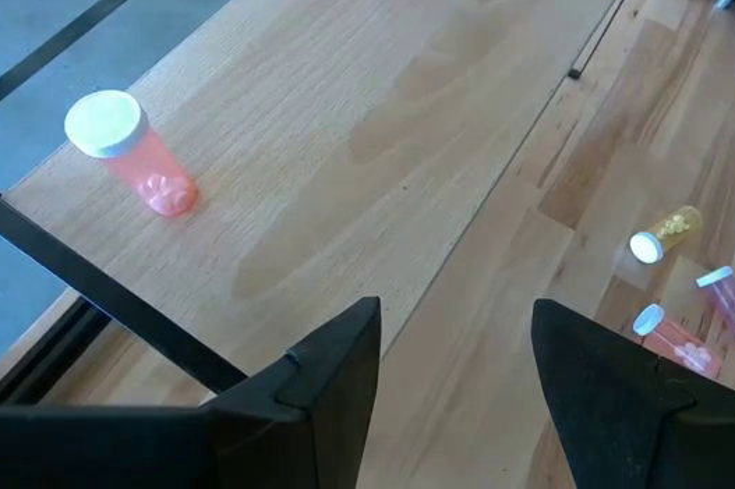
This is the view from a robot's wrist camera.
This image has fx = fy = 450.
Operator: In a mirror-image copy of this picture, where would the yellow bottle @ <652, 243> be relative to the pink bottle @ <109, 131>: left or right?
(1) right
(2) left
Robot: (2)
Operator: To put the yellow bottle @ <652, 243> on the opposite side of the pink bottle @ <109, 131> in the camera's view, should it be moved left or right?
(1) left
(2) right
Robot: (1)
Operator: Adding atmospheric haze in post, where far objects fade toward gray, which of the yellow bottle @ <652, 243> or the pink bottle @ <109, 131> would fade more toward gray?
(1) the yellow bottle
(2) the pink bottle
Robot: (1)
